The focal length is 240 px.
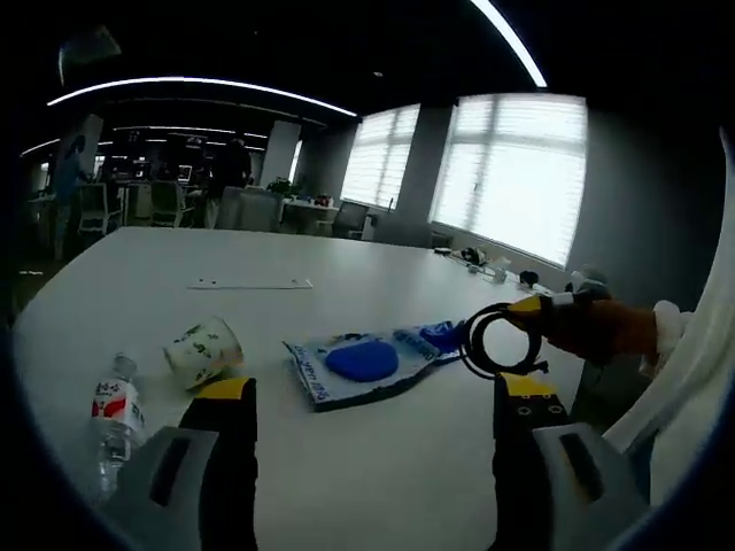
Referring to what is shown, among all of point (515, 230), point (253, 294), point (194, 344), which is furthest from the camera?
point (515, 230)

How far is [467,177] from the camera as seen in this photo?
8.312 ft

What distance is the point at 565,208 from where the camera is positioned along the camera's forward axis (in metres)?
1.655

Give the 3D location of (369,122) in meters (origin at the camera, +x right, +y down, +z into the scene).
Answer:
(-0.114, -2.985, 4.144)

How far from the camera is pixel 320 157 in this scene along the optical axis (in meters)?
5.424

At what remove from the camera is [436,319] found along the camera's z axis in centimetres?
54.3

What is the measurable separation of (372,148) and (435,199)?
6.334 feet

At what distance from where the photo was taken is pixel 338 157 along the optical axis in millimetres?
4963

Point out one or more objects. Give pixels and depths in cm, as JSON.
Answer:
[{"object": "white table", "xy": [378, 459], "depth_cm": 18.5}]

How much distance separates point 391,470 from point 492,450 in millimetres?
127

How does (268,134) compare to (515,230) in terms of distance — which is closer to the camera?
(515,230)

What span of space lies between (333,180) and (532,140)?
4109 mm

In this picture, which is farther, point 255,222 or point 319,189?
point 319,189

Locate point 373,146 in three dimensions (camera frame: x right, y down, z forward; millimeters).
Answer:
(-21, -2304, 3995)

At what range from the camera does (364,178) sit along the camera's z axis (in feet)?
13.670

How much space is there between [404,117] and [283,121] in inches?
132.96

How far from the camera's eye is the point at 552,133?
1647 mm

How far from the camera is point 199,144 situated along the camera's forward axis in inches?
90.28
